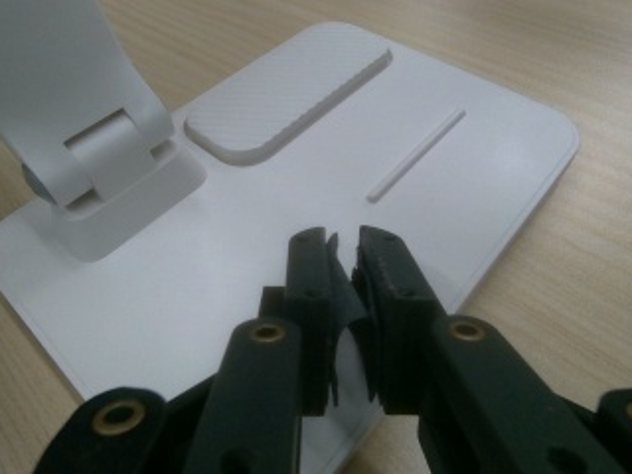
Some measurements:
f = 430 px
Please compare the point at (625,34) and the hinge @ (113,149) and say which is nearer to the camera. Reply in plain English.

The nearer to the camera, of the point at (625,34) and the hinge @ (113,149), is the hinge @ (113,149).

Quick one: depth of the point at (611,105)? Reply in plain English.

The picture puts the point at (611,105) at a depth of 18.1cm.

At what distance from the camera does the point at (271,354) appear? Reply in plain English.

The point at (271,354) has a depth from the camera of 6.3cm.

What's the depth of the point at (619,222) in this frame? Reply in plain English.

From where the picture was taken, the point at (619,222) is about 14.4cm away.

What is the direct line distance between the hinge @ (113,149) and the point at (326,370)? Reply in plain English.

The estimated distance from the point at (326,370) to the hinge @ (113,149) is 8.1cm.

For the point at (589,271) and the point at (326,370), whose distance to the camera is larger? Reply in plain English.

Ranking the point at (589,271) and the point at (326,370) by depth, the farther comes out as the point at (589,271).

